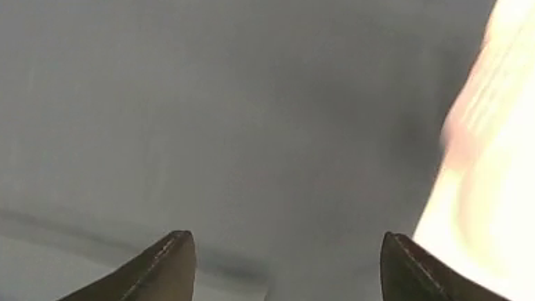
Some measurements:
measured fingertip distance to the teal sleeve at 194,17:
13.5 cm
